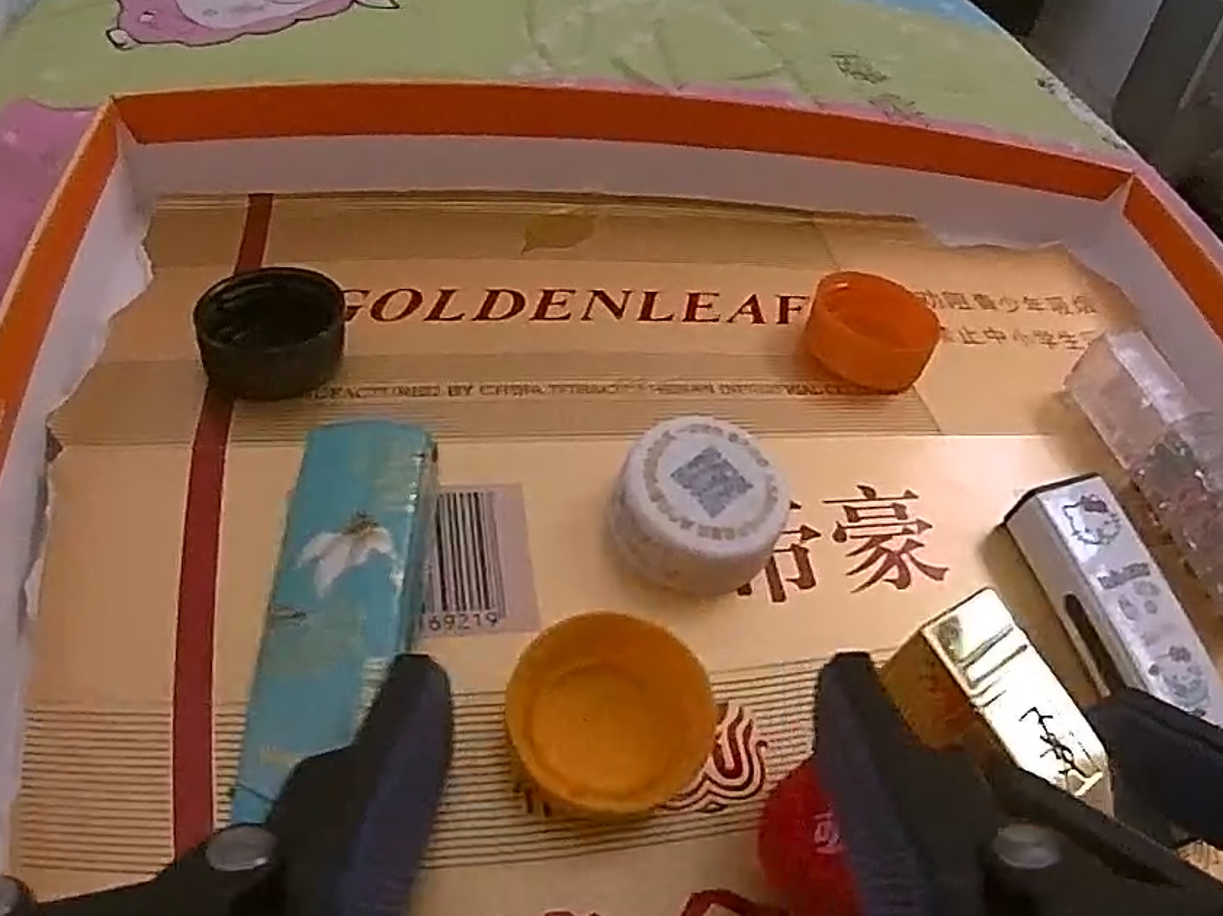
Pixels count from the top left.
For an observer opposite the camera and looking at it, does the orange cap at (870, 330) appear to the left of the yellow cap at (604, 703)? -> Yes
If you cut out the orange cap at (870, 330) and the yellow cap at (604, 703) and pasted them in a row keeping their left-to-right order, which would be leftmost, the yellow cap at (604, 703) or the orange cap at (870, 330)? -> The yellow cap
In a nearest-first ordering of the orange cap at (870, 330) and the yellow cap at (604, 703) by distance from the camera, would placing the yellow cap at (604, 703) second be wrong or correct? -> Wrong
